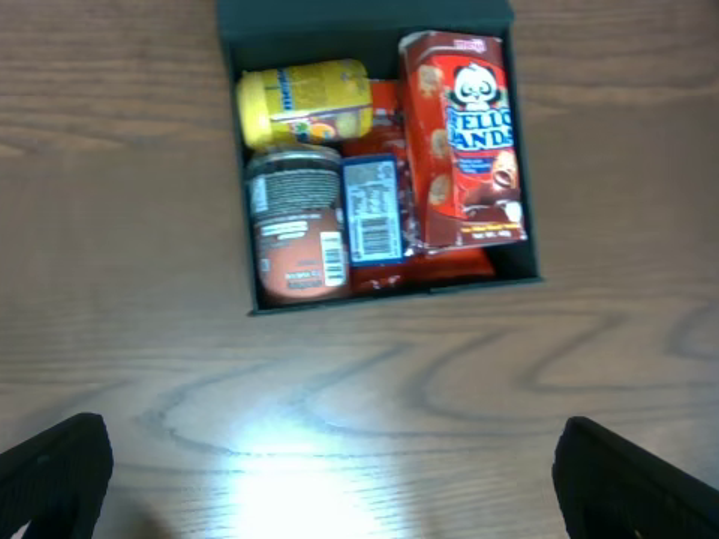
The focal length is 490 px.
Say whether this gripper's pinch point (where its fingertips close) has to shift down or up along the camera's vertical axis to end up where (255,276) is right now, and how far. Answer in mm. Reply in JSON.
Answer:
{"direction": "up", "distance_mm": 29}

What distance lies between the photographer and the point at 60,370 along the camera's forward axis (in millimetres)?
355

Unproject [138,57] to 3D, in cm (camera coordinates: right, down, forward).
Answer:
(-17.4, -16.7, 37.0)

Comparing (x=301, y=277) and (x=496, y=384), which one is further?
(x=496, y=384)

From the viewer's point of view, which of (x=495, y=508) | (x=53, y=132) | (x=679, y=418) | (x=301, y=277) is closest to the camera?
(x=301, y=277)

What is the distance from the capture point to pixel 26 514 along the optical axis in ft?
0.229

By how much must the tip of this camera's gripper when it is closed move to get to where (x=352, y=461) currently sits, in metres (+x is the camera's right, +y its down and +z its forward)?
(0.001, 0.121, 0.296)

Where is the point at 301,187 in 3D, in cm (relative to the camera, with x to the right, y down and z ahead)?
(-3.9, -5.4, 31.9)

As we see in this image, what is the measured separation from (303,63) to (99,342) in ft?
0.848

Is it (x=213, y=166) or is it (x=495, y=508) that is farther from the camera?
(x=495, y=508)

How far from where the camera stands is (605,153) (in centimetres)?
43.5

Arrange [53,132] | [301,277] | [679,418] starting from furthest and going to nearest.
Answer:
[679,418] → [53,132] → [301,277]

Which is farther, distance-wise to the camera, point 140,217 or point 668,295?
point 668,295

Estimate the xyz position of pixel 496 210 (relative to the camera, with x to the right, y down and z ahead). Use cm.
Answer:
(9.0, -3.9, 32.8)

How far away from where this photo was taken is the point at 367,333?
0.395 metres

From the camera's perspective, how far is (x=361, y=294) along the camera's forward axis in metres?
0.353

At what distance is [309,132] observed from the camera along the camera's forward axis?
13.45 inches

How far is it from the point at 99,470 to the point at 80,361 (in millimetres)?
314

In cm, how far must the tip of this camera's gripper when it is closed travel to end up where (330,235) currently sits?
23.6

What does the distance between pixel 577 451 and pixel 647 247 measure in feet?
1.358

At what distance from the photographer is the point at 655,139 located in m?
0.444

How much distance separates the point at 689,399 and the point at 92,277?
51.3 cm

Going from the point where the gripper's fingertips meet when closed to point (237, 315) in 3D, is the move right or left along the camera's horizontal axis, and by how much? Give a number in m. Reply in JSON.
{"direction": "left", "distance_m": 0.089}

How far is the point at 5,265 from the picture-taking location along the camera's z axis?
1.147ft

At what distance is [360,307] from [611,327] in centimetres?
22.1

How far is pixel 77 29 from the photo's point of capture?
1.190ft

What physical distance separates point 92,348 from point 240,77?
23.3 cm
